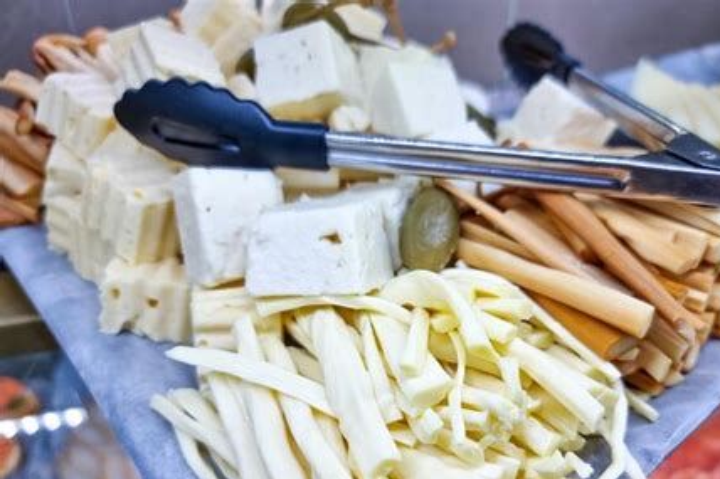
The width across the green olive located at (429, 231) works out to 2.2 cm.
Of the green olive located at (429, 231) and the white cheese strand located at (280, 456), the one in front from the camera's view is the white cheese strand.
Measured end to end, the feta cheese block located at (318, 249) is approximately 5.0 cm.
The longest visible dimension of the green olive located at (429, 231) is 3.1 cm.
